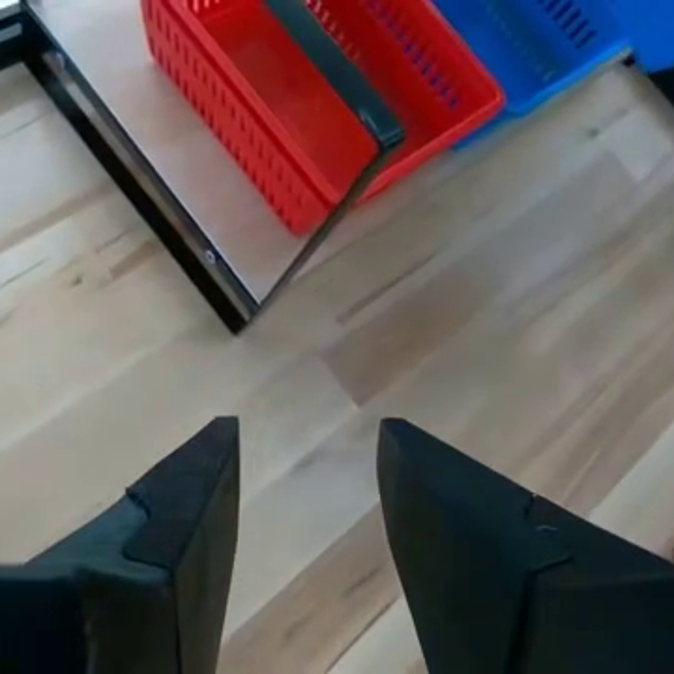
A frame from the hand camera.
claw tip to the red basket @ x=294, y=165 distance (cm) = 17.1
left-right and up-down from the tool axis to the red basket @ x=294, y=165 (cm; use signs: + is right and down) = 0.2, -3.8
